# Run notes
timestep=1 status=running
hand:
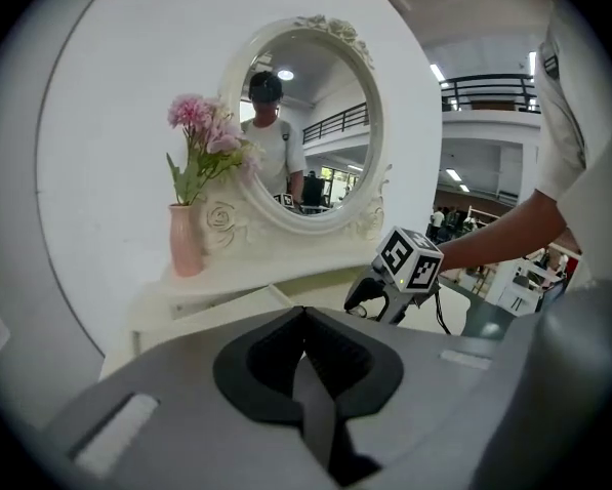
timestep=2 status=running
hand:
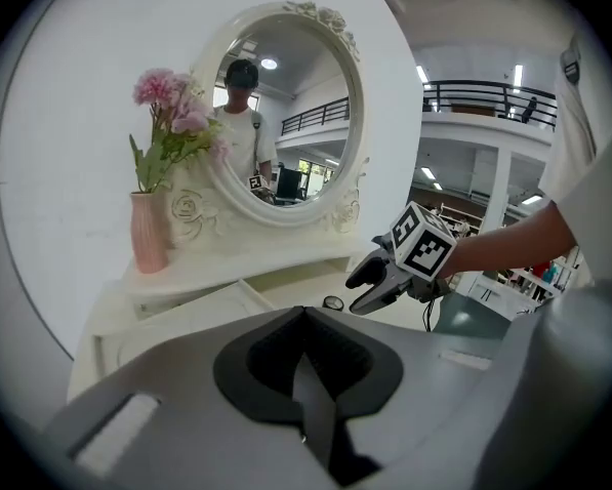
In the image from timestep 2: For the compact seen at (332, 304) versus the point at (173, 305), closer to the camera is the point at (173, 305).
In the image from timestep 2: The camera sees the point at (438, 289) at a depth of 8.1in.
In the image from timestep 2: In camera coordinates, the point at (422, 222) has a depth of 6.3in.
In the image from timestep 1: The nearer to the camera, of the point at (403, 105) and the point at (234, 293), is the point at (234, 293).
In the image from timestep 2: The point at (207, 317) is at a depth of 7.3in.
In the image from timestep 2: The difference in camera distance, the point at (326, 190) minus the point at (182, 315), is 13.2in.
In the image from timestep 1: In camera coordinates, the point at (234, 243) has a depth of 13.9in.
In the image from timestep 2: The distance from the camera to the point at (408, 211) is 8.0in.
